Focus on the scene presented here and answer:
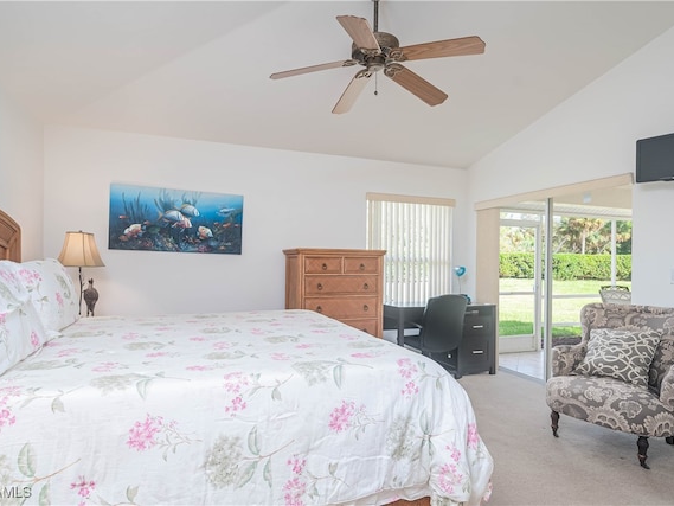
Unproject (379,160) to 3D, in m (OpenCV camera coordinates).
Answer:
(0.49, -1.07, 4.89)

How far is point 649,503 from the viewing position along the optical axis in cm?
218

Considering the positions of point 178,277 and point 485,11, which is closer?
point 485,11

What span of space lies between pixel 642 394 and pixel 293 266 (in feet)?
9.42

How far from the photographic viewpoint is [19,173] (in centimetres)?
303

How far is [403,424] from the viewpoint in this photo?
1.64 meters

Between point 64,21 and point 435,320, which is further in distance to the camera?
point 435,320

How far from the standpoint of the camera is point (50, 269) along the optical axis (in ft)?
7.97

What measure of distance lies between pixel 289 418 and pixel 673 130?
350cm

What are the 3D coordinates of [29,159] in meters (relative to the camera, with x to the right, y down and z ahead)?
(-2.39, -0.73, 3.23)

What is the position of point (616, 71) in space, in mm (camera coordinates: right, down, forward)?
(2340, -1518, 3590)

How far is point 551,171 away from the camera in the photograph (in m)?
4.19

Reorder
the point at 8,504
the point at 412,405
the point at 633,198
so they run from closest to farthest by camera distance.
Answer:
the point at 8,504 < the point at 412,405 < the point at 633,198

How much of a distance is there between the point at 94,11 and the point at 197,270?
2.33m

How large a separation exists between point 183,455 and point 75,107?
316cm

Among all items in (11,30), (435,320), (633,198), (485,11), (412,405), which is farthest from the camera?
(435,320)

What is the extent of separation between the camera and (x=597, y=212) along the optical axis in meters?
4.09

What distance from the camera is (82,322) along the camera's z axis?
258 centimetres

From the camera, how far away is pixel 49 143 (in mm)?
3613

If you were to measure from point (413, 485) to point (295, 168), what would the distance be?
11.4 ft

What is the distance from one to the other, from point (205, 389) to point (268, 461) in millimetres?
334

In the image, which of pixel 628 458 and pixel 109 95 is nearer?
pixel 628 458

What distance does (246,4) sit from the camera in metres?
2.58
